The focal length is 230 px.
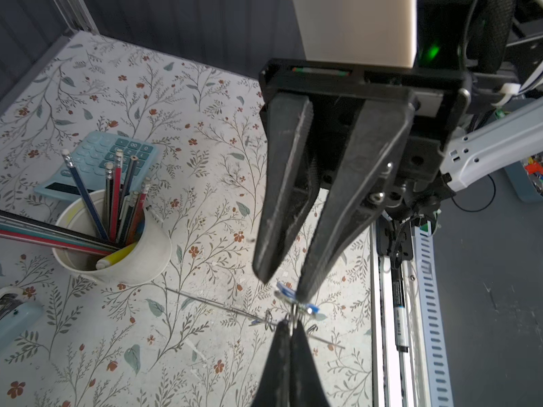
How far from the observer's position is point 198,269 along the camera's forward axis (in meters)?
0.380

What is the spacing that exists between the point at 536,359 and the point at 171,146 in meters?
0.779

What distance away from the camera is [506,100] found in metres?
0.166

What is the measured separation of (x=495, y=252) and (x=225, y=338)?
571 mm

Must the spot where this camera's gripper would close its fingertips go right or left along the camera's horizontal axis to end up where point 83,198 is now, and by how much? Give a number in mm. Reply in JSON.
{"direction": "left", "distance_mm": 223}

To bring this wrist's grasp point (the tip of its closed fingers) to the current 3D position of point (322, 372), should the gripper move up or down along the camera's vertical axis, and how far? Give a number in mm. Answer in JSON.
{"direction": "down", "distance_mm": 188}

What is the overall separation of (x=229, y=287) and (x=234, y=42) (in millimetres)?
522

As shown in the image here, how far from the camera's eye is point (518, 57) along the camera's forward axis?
0.156m

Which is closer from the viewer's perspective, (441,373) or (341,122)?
(341,122)

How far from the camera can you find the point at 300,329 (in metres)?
0.085

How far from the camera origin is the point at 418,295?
401 millimetres

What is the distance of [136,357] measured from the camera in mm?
326

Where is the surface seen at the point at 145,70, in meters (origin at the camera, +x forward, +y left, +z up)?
(0.533, 0.278, 0.278)

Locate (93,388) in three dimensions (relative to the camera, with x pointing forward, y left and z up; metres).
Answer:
(0.309, 0.225, -0.220)

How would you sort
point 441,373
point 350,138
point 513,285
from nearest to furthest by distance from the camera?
point 350,138 < point 441,373 < point 513,285

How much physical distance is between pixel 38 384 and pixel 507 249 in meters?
0.831

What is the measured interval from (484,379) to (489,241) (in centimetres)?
25.6

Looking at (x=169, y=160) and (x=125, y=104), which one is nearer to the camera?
(x=169, y=160)

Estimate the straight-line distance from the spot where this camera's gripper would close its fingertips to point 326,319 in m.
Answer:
0.317

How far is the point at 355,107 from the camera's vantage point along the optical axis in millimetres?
101

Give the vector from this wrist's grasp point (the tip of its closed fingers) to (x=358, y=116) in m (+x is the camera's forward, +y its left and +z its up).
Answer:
(0.000, -0.031, 0.085)

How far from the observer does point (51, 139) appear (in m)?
0.439

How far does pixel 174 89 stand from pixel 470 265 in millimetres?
721

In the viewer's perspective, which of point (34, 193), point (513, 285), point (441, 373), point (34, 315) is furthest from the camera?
point (513, 285)

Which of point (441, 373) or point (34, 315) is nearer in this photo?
point (34, 315)

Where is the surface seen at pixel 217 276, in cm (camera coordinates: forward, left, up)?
(37.8, 8.6, -11.1)

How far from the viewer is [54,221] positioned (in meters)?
0.384
